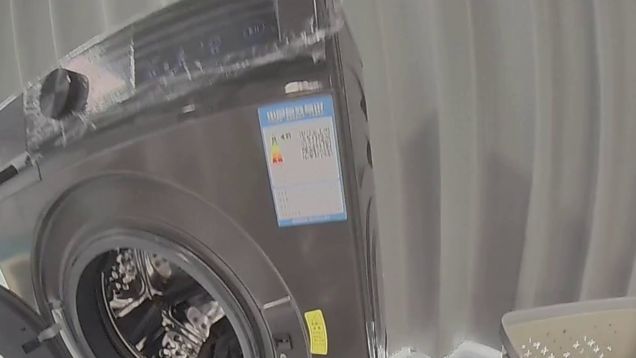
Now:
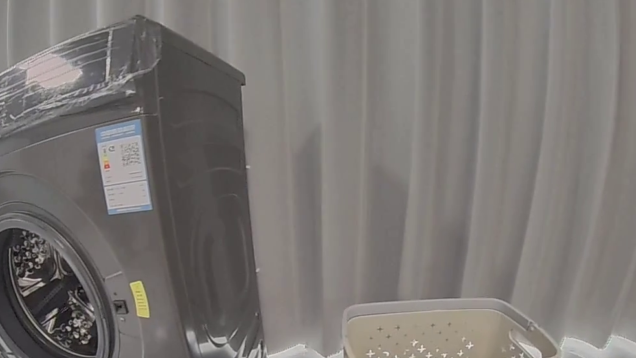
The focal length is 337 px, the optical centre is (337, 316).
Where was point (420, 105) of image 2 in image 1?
[541, 88]
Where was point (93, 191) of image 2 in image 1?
[255, 195]
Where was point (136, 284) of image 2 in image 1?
[314, 314]
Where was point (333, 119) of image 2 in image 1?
[450, 105]
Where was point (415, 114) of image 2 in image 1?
[536, 99]
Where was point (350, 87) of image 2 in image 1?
[462, 69]
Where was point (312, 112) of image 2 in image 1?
[426, 98]
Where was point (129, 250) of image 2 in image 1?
[301, 267]
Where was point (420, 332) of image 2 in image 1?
[568, 336]
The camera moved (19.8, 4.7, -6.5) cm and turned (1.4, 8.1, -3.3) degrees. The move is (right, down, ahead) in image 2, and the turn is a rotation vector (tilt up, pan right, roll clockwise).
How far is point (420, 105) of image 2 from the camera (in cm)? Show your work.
In image 1: (541, 88)
Lens distortion: too large to triangulate
Estimated depth ≈ 74.7 cm
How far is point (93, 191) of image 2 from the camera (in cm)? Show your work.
In image 1: (255, 195)
Lens distortion: too large to triangulate
Estimated depth ≈ 35.9 cm
